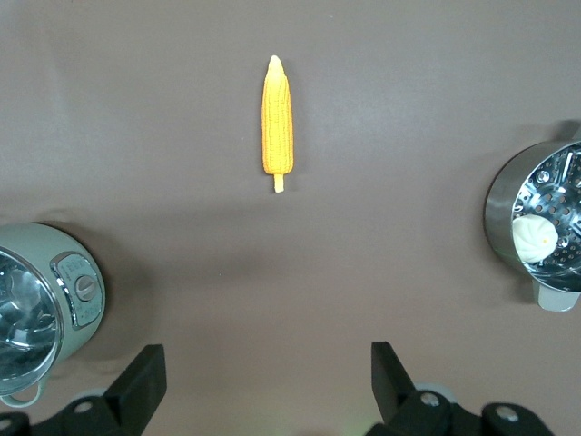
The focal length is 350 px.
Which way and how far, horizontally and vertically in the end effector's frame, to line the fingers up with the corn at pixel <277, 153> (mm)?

left: 9mm, up: 116mm

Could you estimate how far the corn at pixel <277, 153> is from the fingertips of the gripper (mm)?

409mm

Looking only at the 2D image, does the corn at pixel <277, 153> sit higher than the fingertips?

yes

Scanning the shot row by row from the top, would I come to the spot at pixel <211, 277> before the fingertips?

yes

